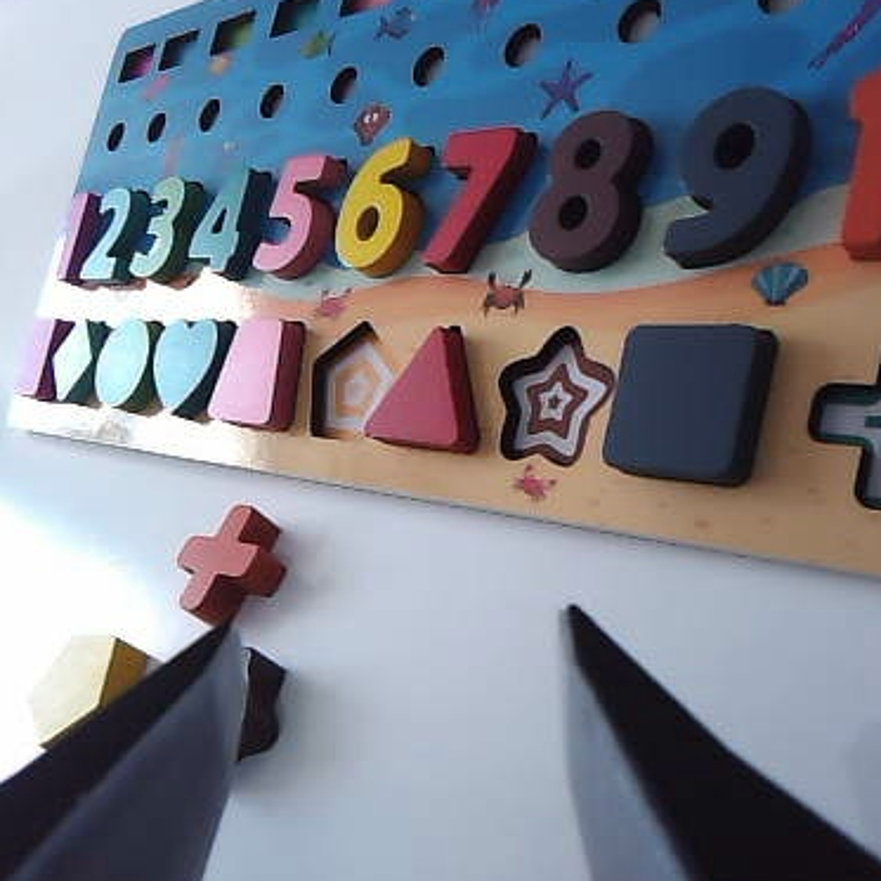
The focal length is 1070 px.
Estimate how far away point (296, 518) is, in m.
0.305
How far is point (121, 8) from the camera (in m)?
0.744
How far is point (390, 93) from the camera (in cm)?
32.2
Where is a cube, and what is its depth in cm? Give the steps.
Location: (688, 402)
Endpoints: (673, 481), (706, 323)
Size in the image = √((706 − 673)² + (481 − 323)²) = 161 px
True size ≈ 3.4 cm
Distance = focal length × true size / size in the image = 1070 × 3.4 / 161 = 22.6 cm
